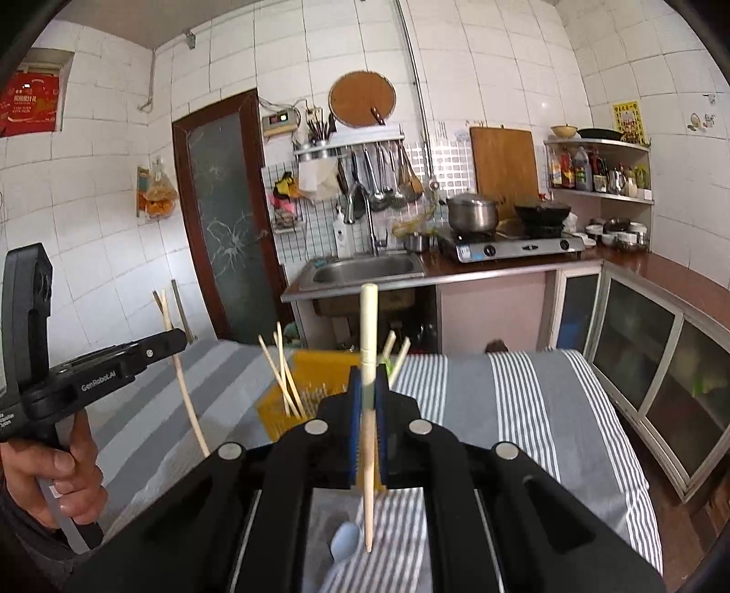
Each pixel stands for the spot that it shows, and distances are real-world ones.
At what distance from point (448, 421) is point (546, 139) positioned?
72.32 inches

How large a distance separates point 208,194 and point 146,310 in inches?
33.09

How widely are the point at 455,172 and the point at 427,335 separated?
0.920 meters

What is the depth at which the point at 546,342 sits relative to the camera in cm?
118.7

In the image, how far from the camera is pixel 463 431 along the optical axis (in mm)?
375

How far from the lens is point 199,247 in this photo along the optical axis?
1611 millimetres

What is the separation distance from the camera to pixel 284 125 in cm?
129.3

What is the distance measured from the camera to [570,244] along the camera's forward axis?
1.049 metres

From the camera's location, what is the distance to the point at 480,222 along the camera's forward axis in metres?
1.140

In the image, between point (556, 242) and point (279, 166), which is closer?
point (556, 242)

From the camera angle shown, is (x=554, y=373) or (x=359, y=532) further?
(x=554, y=373)

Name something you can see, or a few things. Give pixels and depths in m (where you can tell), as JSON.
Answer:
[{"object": "yellow slotted utensil basket", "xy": [278, 411]}, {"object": "pale blue spoon", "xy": [345, 541], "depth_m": 0.235}]

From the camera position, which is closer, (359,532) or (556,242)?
(359,532)

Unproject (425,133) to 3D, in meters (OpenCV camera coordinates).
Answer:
(0.331, -0.919, 1.335)

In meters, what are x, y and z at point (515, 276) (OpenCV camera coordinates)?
(0.654, -0.104, 1.098)

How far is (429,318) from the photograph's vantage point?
1.223 meters

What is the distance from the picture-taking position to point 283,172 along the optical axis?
1.433 m

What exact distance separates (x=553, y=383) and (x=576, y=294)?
0.962 m
